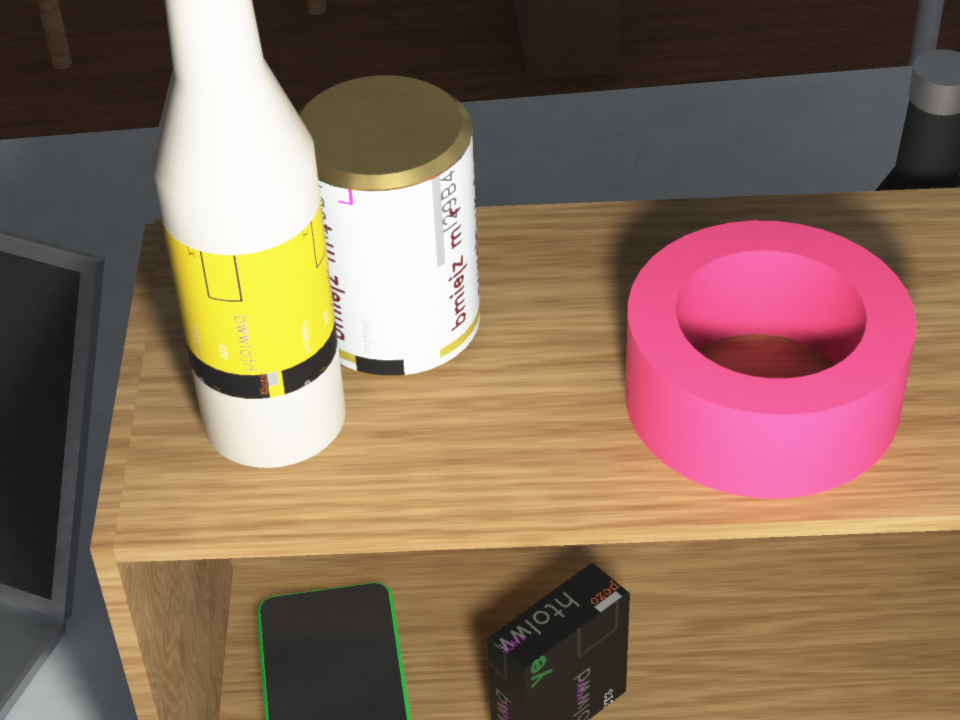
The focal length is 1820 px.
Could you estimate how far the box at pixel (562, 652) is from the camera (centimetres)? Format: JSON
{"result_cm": 89.2}
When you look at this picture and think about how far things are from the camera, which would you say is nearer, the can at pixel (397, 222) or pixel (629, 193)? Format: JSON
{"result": "can at pixel (397, 222)"}
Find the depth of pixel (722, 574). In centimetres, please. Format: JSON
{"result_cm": 102.1}
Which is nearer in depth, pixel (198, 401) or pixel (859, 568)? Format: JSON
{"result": "pixel (198, 401)"}
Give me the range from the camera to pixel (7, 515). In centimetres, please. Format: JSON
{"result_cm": 100.6}
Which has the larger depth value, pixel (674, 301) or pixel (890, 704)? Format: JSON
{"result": "pixel (890, 704)"}
